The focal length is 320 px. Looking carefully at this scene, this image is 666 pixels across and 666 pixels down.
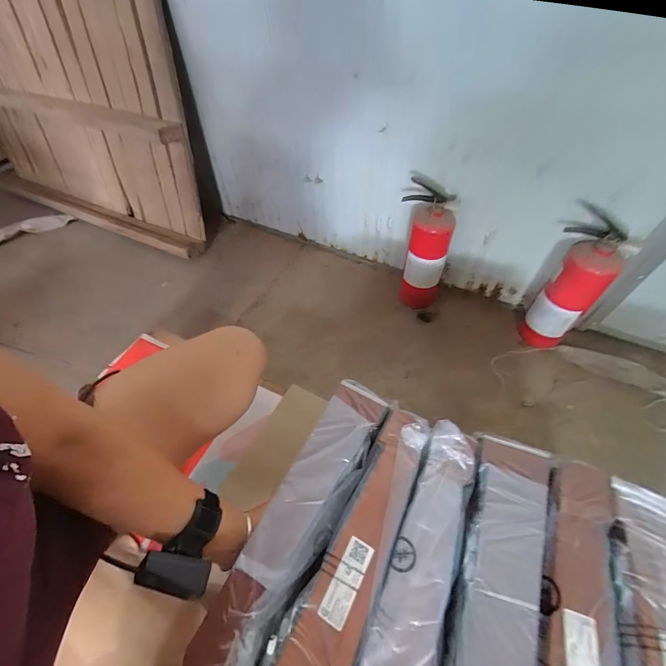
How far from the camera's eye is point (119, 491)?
322 millimetres

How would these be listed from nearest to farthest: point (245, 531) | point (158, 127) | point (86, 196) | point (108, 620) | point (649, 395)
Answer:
point (245, 531), point (108, 620), point (649, 395), point (158, 127), point (86, 196)

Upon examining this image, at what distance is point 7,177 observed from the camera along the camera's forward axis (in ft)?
4.640

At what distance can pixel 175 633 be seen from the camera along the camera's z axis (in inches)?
20.15

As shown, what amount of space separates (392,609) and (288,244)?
113.9 cm

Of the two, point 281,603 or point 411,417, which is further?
point 411,417

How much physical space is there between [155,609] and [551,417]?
2.969 ft

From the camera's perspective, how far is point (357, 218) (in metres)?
1.163

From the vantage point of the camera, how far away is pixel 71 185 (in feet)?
4.261

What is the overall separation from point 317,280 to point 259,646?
0.988 m

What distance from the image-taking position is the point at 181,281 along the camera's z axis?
1112 millimetres

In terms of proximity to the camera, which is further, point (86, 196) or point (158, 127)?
point (86, 196)

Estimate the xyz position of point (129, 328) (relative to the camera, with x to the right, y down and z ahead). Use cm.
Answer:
(-68.3, -1.7, 107.5)

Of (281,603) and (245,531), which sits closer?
(281,603)

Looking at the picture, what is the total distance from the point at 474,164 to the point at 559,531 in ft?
2.529

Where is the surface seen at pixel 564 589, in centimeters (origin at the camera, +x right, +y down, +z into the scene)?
(23.8, 26.5, 33.0)

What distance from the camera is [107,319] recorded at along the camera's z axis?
1097 millimetres

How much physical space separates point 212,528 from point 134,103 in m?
1.140

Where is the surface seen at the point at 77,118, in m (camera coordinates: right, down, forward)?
(-0.803, -0.676, 1.009)

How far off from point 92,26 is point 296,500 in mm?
1225

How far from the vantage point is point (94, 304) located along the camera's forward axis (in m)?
1.124

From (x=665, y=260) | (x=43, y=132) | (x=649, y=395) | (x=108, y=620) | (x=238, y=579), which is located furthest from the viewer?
(x=43, y=132)

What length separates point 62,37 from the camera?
34.98 inches
